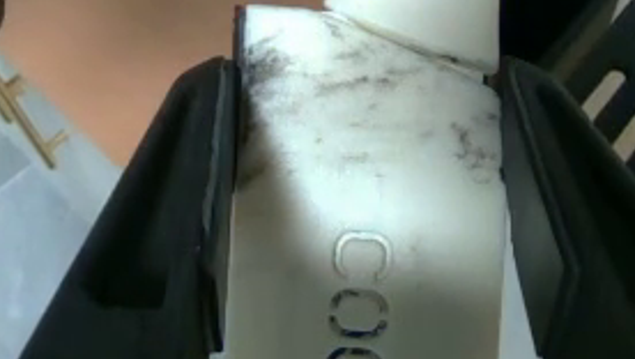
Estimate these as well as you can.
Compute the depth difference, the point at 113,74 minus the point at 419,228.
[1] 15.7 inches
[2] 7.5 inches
[1] 15.7 inches
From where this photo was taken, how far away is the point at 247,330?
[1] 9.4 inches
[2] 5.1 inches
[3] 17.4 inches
[2] 5.1 inches
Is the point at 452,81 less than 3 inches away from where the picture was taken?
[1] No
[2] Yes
[1] No
